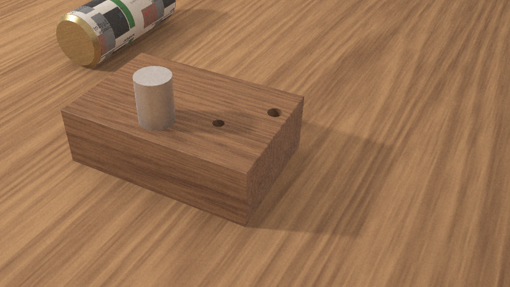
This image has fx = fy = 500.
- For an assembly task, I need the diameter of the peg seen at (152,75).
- Roughly 0.025 m.
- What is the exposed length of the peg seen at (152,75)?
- Roughly 0.034 m.
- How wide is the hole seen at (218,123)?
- Roughly 0.008 m.
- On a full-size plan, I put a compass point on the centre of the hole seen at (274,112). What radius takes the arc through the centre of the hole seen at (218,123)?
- Roughly 0.041 m.
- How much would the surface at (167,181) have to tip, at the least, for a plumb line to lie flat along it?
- Roughly 0°.
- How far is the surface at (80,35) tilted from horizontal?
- Roughly 90°.
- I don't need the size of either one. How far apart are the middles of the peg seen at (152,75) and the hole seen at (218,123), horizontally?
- Roughly 0.041 m.
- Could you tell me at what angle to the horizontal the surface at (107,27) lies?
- Roughly 61°.
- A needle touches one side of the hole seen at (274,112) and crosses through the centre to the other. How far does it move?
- Roughly 0.011 m.
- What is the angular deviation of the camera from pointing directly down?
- Roughly 52°.
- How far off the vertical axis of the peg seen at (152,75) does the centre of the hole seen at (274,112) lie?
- Roughly 0.080 m.
